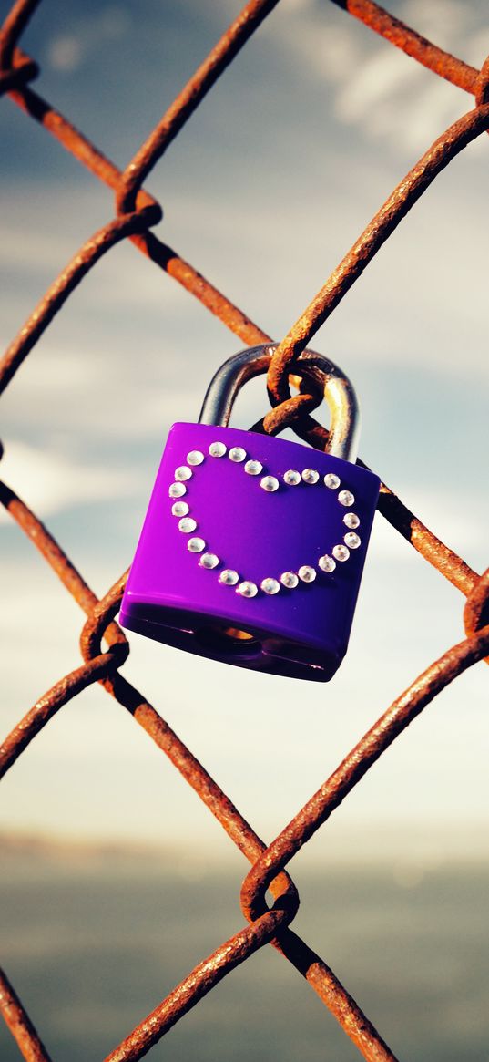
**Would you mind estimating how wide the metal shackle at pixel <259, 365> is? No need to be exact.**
0.02 m

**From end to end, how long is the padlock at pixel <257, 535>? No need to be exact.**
0.04 m

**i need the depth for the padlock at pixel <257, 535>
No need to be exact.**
0.22 m

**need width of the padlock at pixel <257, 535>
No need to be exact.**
0.03 m

